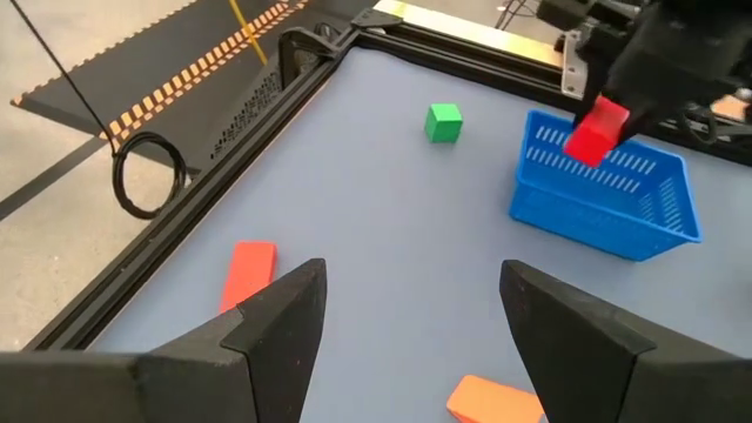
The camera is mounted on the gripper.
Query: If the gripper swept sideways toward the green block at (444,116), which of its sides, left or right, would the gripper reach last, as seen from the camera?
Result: right
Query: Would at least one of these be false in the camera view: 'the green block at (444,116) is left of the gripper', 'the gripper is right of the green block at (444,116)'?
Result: yes
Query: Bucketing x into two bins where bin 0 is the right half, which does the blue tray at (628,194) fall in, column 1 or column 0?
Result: column 0
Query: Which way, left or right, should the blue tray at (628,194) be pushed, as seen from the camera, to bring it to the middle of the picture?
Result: left
